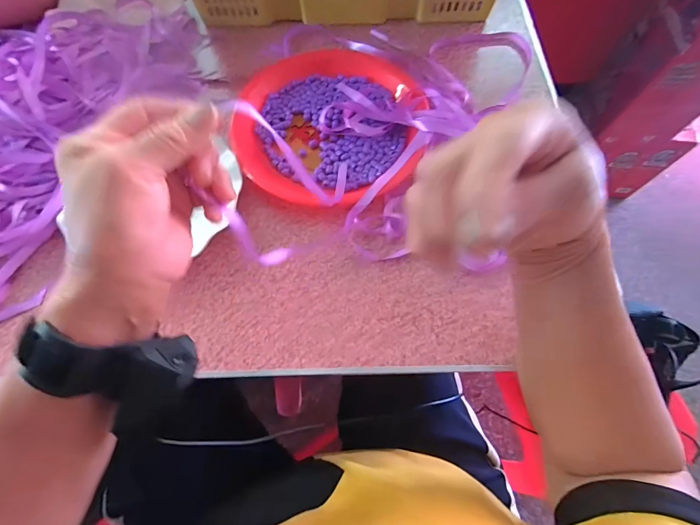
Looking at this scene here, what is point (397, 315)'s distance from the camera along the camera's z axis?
331mm

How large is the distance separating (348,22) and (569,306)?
49.3cm

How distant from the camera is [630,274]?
41.53 inches

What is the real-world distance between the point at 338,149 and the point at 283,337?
223 millimetres

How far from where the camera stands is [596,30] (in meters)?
0.886

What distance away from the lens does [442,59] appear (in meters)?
0.462

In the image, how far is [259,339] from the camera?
32.4cm

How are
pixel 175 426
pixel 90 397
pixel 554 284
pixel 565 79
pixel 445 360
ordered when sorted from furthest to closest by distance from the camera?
pixel 565 79 > pixel 175 426 > pixel 445 360 > pixel 554 284 > pixel 90 397

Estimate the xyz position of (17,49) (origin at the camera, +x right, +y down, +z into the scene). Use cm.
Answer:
(-44.6, -28.5, 45.2)

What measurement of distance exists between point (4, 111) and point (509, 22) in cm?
66.0

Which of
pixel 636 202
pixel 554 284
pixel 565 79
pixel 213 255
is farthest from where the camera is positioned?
pixel 636 202

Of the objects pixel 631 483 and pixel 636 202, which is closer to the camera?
pixel 631 483

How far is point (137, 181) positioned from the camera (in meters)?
0.181

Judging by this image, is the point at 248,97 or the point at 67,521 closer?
the point at 67,521

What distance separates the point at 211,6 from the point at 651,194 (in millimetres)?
1512

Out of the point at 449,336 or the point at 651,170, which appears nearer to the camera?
the point at 449,336

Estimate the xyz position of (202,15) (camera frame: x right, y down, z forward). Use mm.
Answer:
(-212, -355, 485)

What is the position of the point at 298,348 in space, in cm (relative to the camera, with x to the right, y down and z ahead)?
(-4.9, 8.2, 32.0)

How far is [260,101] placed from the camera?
42.9cm

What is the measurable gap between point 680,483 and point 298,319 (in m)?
0.325

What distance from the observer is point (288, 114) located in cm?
42.1

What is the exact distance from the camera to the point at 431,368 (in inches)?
12.34

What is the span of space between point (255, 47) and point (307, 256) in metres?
0.339
